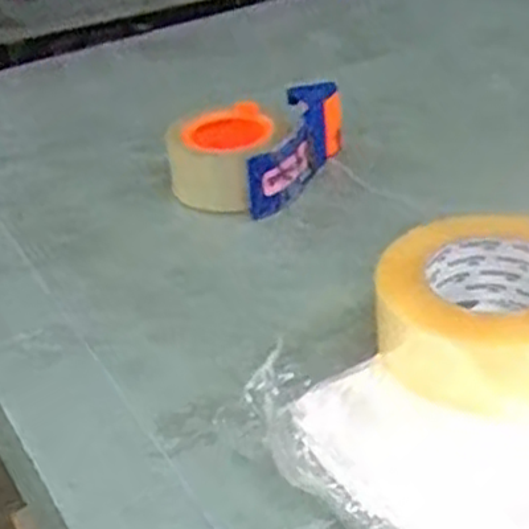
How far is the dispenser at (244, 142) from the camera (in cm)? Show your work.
Endpoints: (171, 184), (342, 135)
True span ≈ 15.2 cm
Span in the image = sqrt((342 - 171)^2 + (184 - 135)^2) = 178 px
Focal length ≈ 870 px
Distance from the camera = focal length * true span / span in the image = 870 * 15.2 / 178 = 74.3 cm
